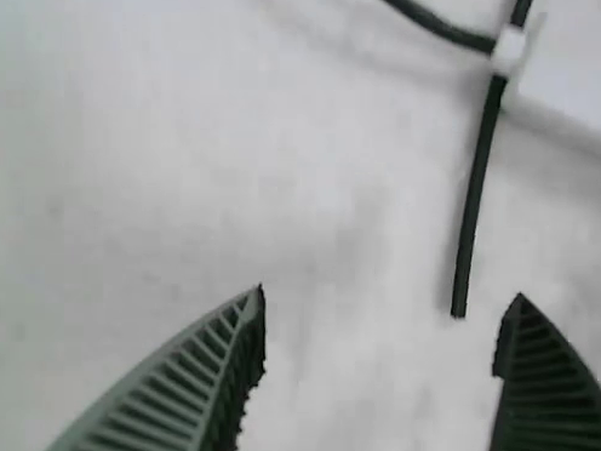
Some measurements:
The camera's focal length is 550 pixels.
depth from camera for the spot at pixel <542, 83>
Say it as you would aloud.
Fourteen centimetres

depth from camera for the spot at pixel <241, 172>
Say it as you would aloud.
Sixteen centimetres

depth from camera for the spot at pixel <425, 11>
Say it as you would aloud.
Fifteen centimetres

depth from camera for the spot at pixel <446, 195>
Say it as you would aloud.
Fifteen centimetres

